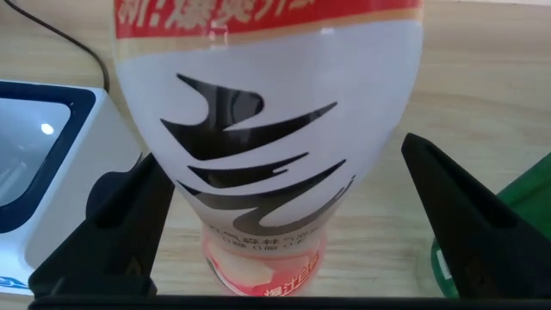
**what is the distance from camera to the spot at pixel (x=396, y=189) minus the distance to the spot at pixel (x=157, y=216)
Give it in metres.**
~0.138 m.

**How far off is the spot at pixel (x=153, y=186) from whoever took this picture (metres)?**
~0.092 m.

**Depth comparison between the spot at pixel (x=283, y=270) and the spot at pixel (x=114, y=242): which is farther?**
The spot at pixel (x=283, y=270).

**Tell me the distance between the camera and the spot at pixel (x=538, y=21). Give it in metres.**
~0.419 m.

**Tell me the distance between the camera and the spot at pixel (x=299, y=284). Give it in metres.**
~0.129 m.

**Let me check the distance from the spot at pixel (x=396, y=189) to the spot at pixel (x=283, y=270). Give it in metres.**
~0.156 m.

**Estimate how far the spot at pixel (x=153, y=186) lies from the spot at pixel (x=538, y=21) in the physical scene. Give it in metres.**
~0.584 m.

